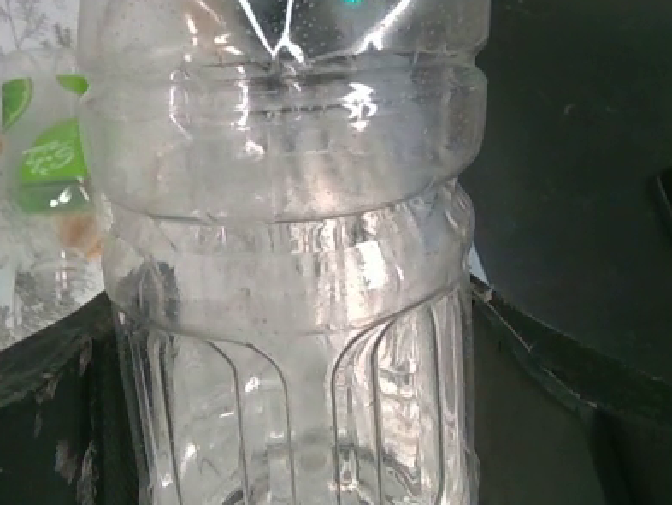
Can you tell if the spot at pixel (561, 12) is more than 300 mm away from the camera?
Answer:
Yes.
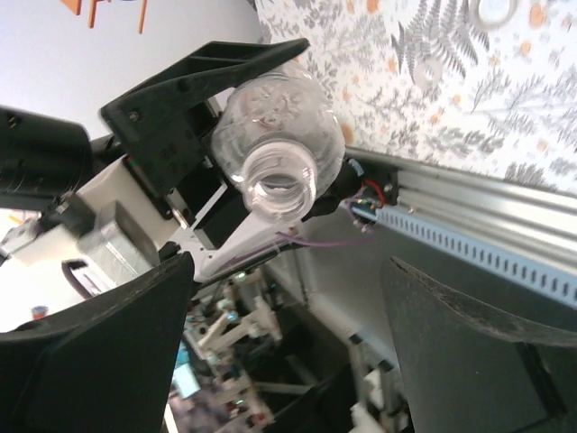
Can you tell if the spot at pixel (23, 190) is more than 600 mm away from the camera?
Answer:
No.
